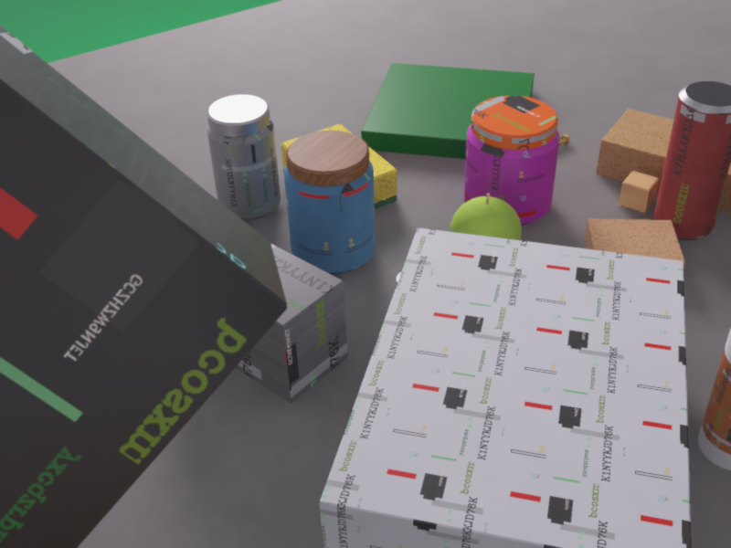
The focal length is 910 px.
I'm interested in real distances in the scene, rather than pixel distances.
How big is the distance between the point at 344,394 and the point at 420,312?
4.39 inches

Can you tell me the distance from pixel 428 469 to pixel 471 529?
4.4 centimetres

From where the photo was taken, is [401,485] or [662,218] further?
[662,218]

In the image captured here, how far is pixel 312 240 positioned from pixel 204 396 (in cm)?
55.1

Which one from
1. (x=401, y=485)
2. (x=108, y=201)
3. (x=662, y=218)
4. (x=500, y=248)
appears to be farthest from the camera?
(x=662, y=218)

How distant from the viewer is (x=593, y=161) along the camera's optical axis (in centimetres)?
92.8

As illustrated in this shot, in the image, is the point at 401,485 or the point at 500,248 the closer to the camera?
the point at 401,485

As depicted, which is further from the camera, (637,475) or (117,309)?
(637,475)

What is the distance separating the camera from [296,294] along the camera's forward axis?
0.652 meters

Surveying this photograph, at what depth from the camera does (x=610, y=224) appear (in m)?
0.805

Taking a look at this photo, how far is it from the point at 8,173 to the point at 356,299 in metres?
0.574

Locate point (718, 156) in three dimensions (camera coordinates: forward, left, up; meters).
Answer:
(0.761, -0.294, 0.098)

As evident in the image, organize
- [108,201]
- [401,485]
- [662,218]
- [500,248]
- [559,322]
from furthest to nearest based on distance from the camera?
[662,218], [500,248], [559,322], [401,485], [108,201]

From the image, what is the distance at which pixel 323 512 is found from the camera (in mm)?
493

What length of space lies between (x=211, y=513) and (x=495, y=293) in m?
0.239

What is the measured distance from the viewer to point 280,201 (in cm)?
87.3

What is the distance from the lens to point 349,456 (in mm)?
512

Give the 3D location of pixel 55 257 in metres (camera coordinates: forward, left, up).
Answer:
(0.205, 0.070, 0.004)

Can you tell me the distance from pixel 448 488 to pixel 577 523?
7.0 centimetres

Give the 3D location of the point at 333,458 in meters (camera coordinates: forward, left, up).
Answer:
(0.634, 0.022, -0.128)

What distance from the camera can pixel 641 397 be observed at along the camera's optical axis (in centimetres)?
54.1

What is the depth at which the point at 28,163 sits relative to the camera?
0.652ft

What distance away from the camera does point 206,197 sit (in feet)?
0.843
